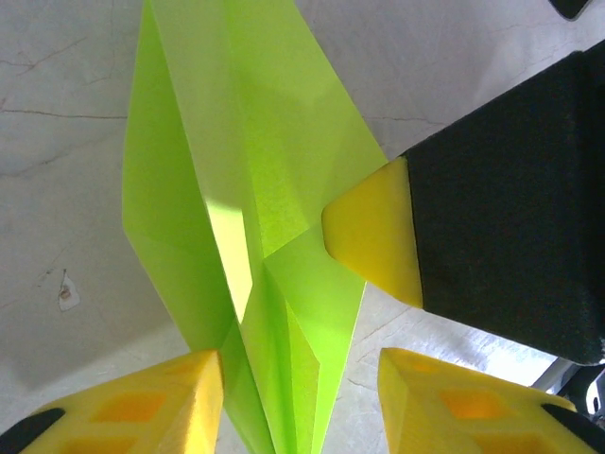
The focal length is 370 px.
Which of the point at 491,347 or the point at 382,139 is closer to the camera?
the point at 382,139

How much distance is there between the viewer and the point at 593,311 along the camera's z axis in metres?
0.066

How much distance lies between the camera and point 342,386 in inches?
6.14

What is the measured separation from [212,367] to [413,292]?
4.9 cm

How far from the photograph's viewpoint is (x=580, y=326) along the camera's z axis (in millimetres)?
67

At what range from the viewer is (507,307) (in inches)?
2.92

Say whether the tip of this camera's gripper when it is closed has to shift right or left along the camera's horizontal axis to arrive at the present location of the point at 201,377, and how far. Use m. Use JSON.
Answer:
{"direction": "left", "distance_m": 0.020}

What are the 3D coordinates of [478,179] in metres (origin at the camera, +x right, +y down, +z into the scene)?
(0.036, -0.010, 0.074)

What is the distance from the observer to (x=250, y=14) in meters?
0.124

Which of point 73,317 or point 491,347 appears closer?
point 73,317

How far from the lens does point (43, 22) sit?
0.101 m

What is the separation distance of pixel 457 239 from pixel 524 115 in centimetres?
2.7

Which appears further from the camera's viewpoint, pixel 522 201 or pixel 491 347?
pixel 491 347

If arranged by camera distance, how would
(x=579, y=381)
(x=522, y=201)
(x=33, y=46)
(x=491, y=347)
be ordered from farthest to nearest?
(x=579, y=381) > (x=491, y=347) > (x=33, y=46) > (x=522, y=201)

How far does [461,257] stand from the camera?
0.078 m

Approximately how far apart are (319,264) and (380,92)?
8.2 cm

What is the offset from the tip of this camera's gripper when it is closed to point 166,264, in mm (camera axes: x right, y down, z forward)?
(-39, -25, 14)

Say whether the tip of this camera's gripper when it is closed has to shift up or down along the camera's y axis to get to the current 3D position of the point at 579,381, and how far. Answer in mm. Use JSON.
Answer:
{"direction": "down", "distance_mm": 65}

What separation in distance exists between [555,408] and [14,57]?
14.6cm

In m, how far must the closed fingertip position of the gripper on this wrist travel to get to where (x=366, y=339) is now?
0.075

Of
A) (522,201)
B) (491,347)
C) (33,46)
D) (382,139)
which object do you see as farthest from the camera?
(491,347)

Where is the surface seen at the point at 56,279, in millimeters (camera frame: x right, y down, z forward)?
(-69, 15, 106)

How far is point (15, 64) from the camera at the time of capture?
0.324ft

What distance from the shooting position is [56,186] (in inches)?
4.11

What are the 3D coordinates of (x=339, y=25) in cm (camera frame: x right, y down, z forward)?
(1.7, -8.1, 14.6)

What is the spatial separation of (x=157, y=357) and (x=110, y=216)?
4.8cm

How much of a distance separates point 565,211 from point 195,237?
3.48 inches
